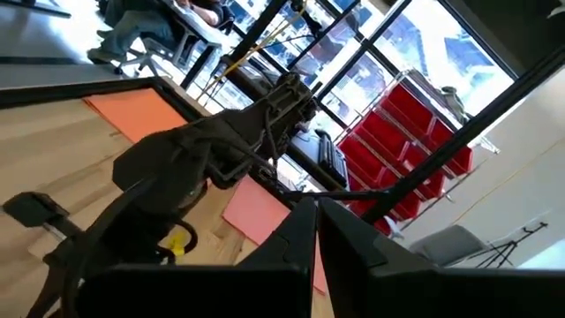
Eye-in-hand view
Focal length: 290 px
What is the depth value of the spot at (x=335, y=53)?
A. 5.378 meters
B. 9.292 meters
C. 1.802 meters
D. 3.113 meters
D
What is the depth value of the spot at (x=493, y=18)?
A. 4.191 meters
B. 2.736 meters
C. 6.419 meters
B
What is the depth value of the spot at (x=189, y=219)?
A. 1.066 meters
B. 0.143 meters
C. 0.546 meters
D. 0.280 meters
C
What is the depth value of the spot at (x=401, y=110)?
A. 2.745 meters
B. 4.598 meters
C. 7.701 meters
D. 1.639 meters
A
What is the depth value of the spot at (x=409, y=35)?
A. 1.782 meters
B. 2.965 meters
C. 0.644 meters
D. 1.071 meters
B
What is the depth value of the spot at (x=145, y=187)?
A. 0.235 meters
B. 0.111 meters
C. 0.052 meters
A
